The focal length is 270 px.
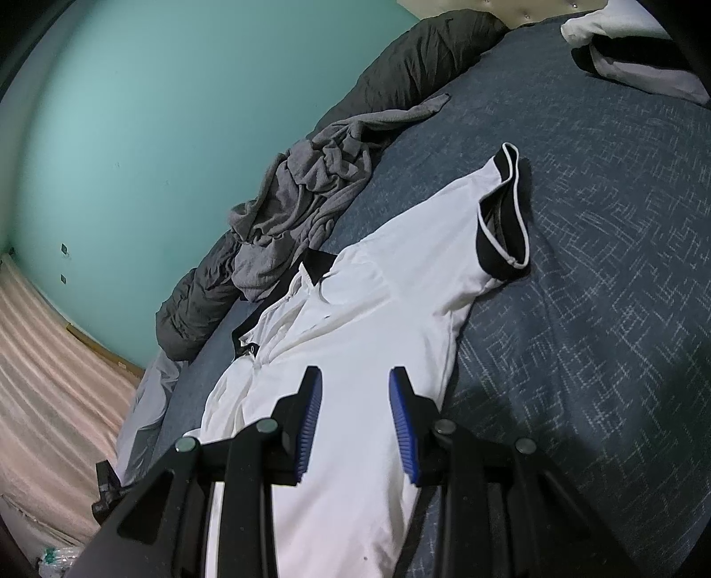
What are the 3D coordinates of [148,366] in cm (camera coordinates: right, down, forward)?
(-144.1, 43.4, 146.8)

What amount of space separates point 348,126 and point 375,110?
11.4 cm

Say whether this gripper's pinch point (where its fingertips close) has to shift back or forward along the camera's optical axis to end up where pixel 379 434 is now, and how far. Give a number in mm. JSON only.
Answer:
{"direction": "forward", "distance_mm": 31}

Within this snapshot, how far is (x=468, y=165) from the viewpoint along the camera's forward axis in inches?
10.67

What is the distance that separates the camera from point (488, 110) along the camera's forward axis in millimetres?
309

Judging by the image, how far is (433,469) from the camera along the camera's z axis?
65 millimetres

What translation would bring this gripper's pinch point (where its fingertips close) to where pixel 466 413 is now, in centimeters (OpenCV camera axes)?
(6.2, 2.5, 0.6)

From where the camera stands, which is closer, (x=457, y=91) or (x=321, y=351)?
(x=321, y=351)

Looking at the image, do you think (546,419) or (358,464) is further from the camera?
(358,464)

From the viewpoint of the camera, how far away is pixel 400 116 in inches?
21.20

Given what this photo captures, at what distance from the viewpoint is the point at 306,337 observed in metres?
0.30

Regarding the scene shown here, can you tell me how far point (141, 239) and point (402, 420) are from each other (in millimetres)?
1548

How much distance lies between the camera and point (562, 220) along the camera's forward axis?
14.0 cm

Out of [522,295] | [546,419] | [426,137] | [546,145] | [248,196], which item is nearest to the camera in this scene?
[546,419]

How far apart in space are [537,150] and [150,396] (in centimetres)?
162.2

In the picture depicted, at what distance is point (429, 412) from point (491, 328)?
0.09 m

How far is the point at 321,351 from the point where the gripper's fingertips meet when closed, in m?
0.14

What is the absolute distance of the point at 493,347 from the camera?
145 mm

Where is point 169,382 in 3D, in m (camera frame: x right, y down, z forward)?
(-0.922, 0.389, 1.088)

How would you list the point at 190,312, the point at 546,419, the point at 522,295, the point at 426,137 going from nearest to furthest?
the point at 546,419 → the point at 522,295 → the point at 426,137 → the point at 190,312

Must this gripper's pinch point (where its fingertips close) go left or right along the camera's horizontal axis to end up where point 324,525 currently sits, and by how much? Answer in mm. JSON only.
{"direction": "left", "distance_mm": 22}

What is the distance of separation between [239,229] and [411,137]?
432 mm

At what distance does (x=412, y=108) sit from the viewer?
20.82 inches

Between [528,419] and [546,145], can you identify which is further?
[546,145]

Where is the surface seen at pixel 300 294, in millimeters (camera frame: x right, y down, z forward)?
(-83, -15, 410)

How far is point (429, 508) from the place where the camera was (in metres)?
0.11

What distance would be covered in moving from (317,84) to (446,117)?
70.0 cm
